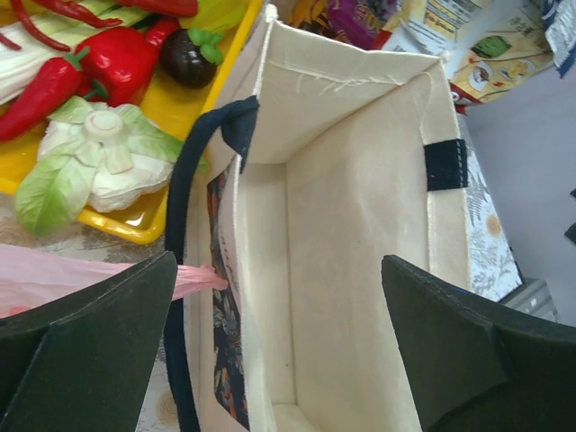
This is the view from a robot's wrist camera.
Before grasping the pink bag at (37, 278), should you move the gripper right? no
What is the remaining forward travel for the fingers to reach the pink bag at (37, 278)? 2.3 centimeters
